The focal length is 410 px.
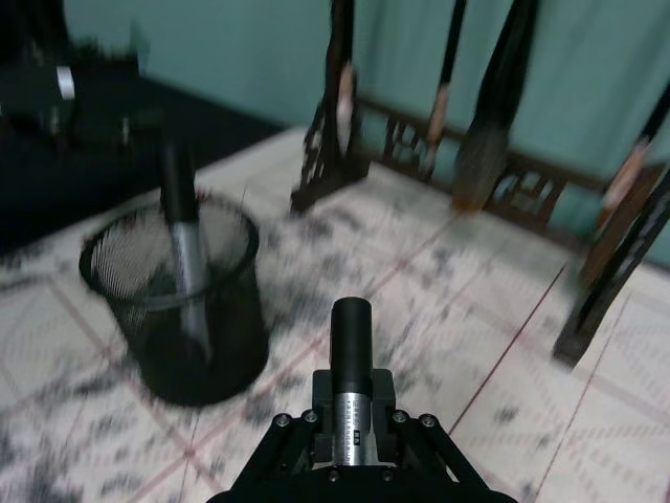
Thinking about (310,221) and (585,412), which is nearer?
(585,412)

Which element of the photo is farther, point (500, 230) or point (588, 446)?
point (500, 230)

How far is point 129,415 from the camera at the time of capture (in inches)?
8.17

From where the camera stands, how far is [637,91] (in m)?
0.310

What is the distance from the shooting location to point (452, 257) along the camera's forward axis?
280 mm

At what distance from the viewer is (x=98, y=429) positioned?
203mm

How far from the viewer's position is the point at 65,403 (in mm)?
212

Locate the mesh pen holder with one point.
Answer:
(175, 303)

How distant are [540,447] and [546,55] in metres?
0.302

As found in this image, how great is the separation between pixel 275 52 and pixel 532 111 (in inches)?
12.68

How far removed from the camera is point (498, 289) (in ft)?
0.858

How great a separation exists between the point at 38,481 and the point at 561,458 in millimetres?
245

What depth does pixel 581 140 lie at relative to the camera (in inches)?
13.55

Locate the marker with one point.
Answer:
[352, 350]

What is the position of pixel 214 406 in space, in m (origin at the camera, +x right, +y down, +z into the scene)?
(-0.061, 0.080, 0.212)

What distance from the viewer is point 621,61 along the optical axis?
30.8cm

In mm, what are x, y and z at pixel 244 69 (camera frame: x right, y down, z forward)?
(-122, -252, 568)

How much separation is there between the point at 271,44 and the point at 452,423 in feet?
1.605
